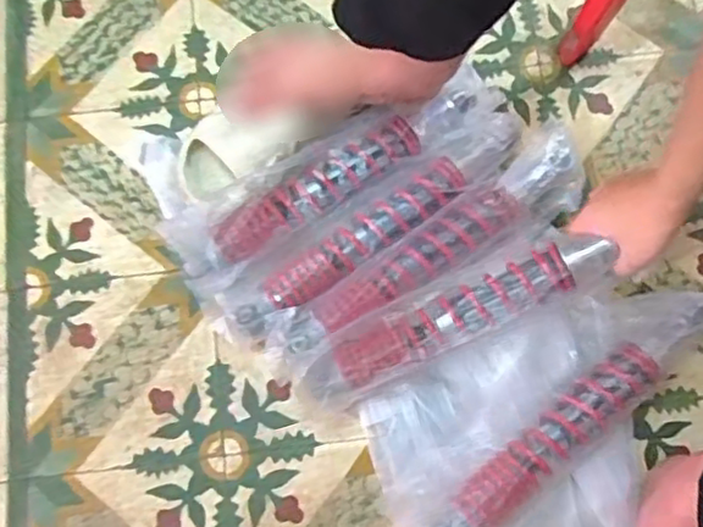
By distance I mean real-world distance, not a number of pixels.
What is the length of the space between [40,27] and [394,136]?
1.461 ft

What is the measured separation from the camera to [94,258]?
31.09 inches

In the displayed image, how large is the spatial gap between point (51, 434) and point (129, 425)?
0.078 meters

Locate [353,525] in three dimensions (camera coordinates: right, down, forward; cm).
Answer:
(0.2, 25.9, 72.1)

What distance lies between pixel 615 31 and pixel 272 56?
401 mm

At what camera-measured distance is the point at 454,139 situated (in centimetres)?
78.6

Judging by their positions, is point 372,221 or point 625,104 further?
point 625,104

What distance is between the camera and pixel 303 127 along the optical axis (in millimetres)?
757

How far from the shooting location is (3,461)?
29.04 inches

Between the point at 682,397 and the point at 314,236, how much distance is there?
417 millimetres

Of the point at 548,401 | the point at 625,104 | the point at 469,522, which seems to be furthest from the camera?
the point at 625,104

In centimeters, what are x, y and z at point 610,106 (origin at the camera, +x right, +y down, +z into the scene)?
(29.8, -18.0, 83.7)

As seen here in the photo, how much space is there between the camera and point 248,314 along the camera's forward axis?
73.5 centimetres

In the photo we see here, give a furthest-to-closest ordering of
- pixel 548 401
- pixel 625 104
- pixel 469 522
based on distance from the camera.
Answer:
pixel 625 104 → pixel 548 401 → pixel 469 522

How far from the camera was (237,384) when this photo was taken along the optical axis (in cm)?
75.1

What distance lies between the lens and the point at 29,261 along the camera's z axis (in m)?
0.787

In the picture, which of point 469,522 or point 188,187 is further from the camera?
point 188,187

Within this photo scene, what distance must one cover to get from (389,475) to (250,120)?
0.393 meters

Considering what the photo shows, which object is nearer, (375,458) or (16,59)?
(375,458)

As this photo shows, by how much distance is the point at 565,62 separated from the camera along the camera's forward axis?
0.841 meters

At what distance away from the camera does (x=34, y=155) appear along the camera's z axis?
2.663 ft

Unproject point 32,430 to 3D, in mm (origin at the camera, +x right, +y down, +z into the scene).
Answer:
(-326, 170, 743)

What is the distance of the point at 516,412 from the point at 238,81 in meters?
0.472
